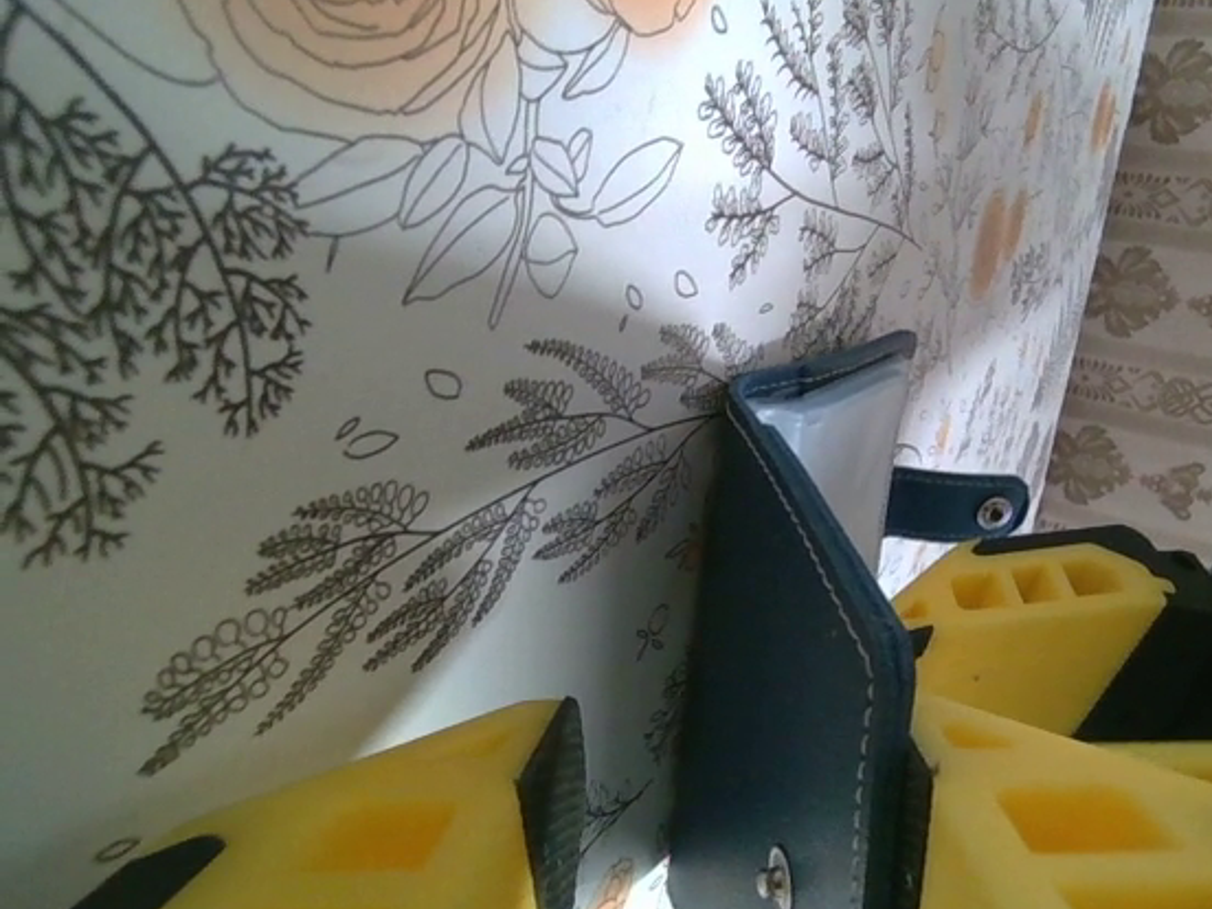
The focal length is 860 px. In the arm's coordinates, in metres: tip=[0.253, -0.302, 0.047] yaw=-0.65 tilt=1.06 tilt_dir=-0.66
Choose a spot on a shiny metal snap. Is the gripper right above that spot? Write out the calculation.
Shiny metal snap: at (773, 881)
Spot straight below the gripper: (495, 637)
Offset right in the picture ≈ 0.009 m
Offset up in the picture ≈ -0.035 m
Picture right, in the arm's axes = (cos(yaw), sin(yaw)) = (cos(-0.65), sin(-0.65)) = (0.796, -0.605)
Picture up, in the arm's axes = (-sin(yaw), cos(yaw)) = (0.605, 0.796)
Move = offset right · picture right + offset up · picture up = 0.009 · (0.796, -0.605) + (-0.035) · (0.605, 0.796) = (-0.014, -0.033) m
Target = tip + move = (0.253, -0.302) + (-0.014, -0.033) = (0.239, -0.335) m
Length of the move = √((-0.014)² + (-0.033)²) = 0.036 m
Lined up (within 0.02 m)? 0.036 ≥ 0.02, so no
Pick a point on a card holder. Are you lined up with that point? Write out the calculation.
Card holder: at (793, 743)
Spot straight below the gripper: (495, 637)
Offset right in the picture ≈ 0.013 m
Offset up in the picture ≈ -0.013 m
Picture right, in the arm's axes = (cos(yaw), sin(yaw)) = (cos(-0.65), sin(-0.65)) = (0.796, -0.605)
Picture up, in the arm's axes = (-sin(yaw), cos(yaw)) = (0.605, 0.796)
Move = offset right · picture right + offset up · picture up = 0.013 · (0.796, -0.605) + (-0.013) · (0.605, 0.796) = (0.002, -0.018) m
Target = tip + move = (0.253, -0.302) + (0.002, -0.018) = (0.255, -0.320) m
Length of the move = √(0.002² + (-0.018)²) = 0.018 m
Lined up (within 0.02 m)? 0.018 < 0.02, so yes
